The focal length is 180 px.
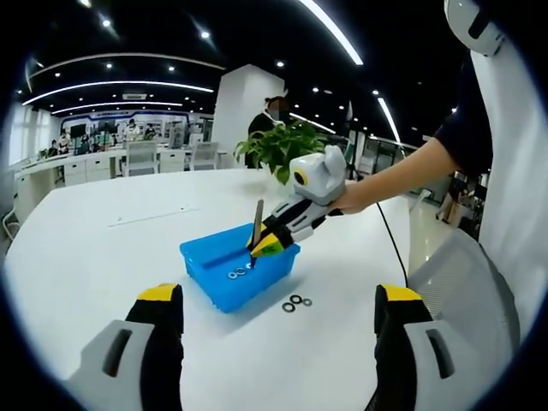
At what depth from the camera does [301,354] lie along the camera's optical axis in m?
0.156

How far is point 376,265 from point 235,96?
12.075 feet

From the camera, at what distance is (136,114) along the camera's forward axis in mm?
3716

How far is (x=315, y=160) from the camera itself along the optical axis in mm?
248

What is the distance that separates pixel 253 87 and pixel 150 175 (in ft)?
9.997

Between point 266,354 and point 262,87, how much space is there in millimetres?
3925

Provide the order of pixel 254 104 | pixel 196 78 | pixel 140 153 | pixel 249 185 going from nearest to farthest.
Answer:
pixel 249 185, pixel 140 153, pixel 254 104, pixel 196 78

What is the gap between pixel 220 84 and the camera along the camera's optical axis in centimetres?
328.9

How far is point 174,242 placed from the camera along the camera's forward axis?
32.8 centimetres

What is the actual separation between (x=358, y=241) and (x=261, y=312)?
1.176 feet

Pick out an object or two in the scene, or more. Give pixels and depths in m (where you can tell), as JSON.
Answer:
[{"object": "tweezers", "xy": [258, 221], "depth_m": 0.258}, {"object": "blue container", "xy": [214, 272], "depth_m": 0.271}, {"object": "white table", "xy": [103, 257]}, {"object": "green plant", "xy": [278, 145], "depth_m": 0.658}]

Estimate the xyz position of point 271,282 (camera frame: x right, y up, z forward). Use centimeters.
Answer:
(-1.1, -12.1, 26.6)

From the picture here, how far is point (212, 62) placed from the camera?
9.261 feet

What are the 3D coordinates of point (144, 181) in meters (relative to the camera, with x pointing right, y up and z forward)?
(-0.651, 0.122, 0.700)

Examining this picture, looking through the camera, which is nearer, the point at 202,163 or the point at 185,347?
the point at 185,347

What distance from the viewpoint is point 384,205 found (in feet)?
3.190

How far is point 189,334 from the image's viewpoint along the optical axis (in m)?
0.155

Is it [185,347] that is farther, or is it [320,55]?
[320,55]
